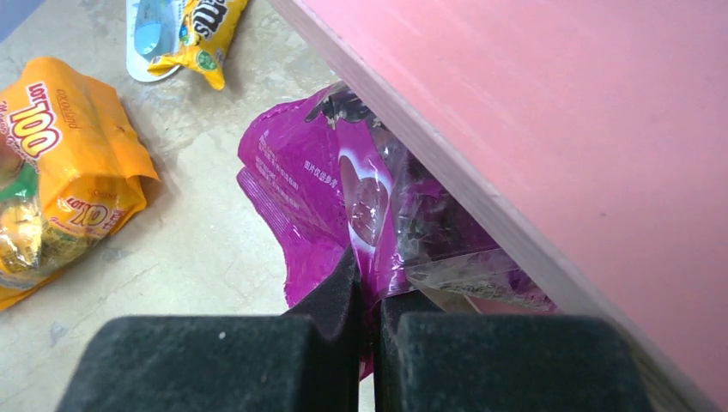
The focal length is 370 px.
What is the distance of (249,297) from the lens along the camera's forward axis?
0.255 metres

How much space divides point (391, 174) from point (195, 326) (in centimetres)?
7.8

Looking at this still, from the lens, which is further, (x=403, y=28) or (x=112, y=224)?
(x=112, y=224)

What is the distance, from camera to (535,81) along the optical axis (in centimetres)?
6.9

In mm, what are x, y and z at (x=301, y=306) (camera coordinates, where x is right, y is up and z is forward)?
(-16, -21, 84)

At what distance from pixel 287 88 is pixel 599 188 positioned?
278 millimetres

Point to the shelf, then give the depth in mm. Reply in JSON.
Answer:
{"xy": [558, 129], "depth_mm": 66}

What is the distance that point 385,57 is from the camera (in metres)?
0.073

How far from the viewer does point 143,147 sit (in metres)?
0.298

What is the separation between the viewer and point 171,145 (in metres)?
0.310

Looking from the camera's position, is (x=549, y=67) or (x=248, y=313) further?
(x=248, y=313)

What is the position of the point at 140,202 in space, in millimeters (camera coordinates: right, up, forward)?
(-178, 8, 285)

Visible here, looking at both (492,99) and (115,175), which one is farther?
(115,175)

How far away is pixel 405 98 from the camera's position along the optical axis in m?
0.071

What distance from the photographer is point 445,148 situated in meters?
0.068

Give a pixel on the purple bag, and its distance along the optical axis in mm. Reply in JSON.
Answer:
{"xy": [292, 172], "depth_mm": 144}

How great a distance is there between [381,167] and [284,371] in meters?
0.083

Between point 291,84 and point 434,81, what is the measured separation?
254 millimetres

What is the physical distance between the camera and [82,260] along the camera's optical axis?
296mm
